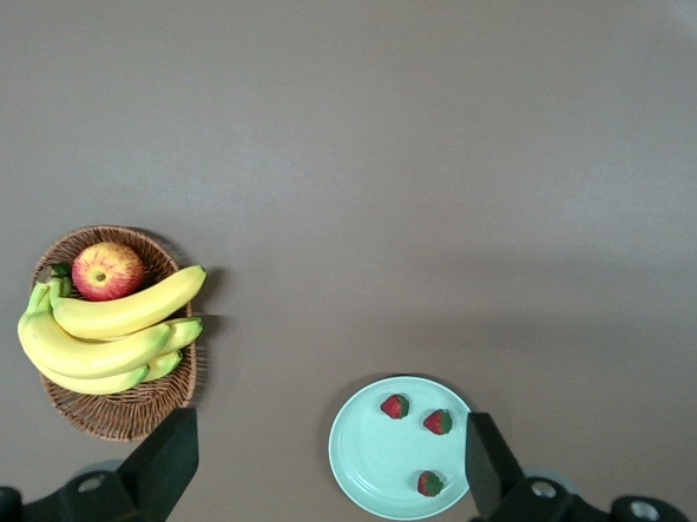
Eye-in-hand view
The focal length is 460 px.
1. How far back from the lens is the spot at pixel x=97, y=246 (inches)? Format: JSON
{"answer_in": 21.4}
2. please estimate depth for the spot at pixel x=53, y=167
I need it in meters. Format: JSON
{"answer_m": 0.597}
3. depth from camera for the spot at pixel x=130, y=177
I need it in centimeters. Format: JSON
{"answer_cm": 59.4}
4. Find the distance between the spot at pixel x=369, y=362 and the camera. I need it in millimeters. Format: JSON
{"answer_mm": 605}
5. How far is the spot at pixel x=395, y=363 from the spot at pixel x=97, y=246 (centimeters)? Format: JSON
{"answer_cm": 39.4}
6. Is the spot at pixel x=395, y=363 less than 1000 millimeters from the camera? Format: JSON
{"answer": true}
